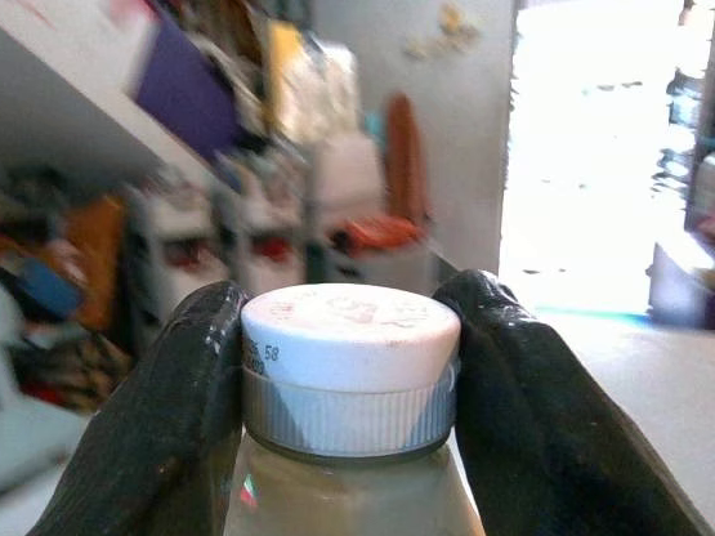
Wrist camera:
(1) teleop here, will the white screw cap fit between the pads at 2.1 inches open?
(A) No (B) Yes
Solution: B
